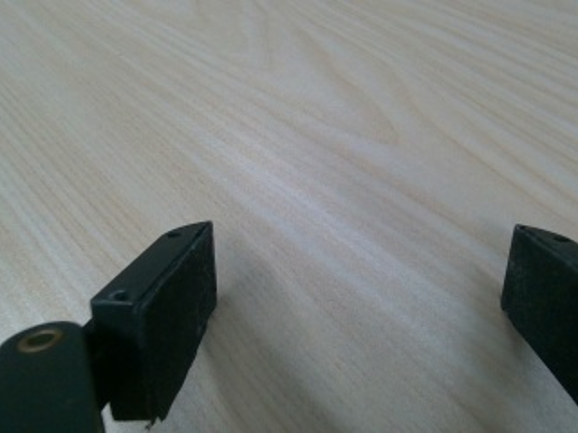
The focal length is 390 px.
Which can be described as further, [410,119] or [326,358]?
[410,119]

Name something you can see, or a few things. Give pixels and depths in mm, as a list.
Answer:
- bare tabletop (345, 136): 133 mm

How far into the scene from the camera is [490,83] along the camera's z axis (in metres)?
0.141

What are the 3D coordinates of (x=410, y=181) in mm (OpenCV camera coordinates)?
(39, -11, 123)

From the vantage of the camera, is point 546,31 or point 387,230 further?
point 546,31

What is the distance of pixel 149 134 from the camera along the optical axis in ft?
0.457

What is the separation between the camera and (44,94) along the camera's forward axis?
0.502 ft

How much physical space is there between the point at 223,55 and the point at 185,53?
0.61 inches

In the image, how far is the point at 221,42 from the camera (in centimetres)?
16.1

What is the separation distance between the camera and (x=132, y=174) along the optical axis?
5.17 inches

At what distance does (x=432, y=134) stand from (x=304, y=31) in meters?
0.070

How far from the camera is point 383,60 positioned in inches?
5.89

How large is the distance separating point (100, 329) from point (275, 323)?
5.0 centimetres

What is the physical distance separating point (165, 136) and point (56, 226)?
0.044 meters

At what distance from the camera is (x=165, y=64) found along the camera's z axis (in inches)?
6.16

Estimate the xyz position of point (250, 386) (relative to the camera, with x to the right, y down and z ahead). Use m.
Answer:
(-0.009, 0.042, 0.098)

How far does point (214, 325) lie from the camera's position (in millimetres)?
106
